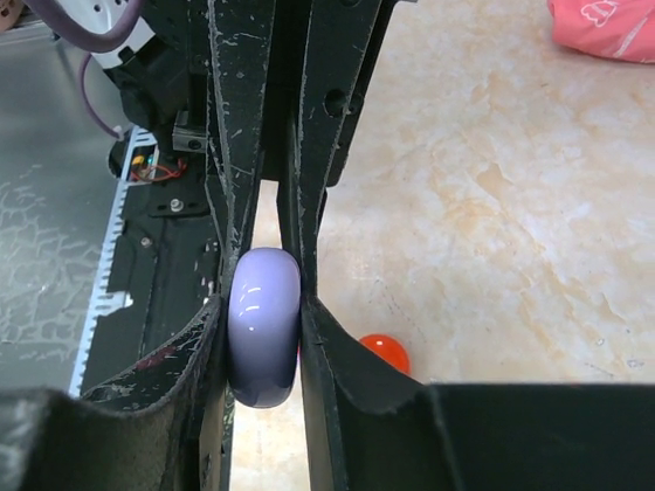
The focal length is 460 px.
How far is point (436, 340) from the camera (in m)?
0.377
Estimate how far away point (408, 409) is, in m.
0.041
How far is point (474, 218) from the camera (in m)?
0.422
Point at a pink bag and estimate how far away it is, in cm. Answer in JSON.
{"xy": [601, 9], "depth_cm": 44.2}
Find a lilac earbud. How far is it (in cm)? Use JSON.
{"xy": [266, 288], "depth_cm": 12.5}
